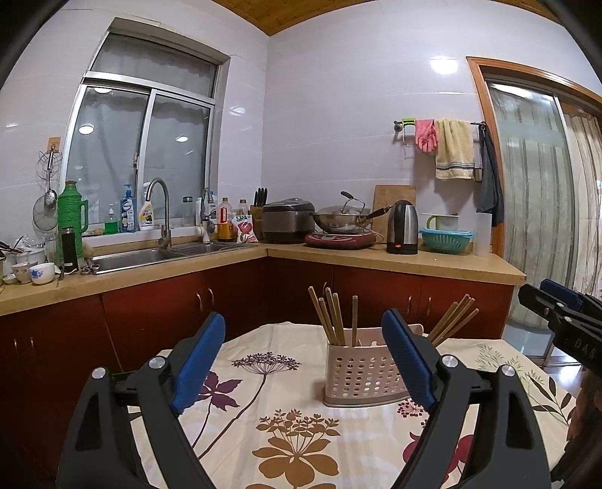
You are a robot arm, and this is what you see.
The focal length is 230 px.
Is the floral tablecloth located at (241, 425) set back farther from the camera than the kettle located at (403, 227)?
No
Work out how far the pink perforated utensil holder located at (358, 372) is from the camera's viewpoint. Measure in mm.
Maybe 346 millimeters.
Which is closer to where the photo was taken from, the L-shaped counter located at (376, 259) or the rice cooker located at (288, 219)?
The closer one is the L-shaped counter.
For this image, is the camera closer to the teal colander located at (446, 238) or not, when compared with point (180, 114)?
Yes
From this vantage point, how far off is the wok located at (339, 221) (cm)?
That's 111.1 centimeters.
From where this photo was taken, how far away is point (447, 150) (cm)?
About 98.1 centimeters from the camera.
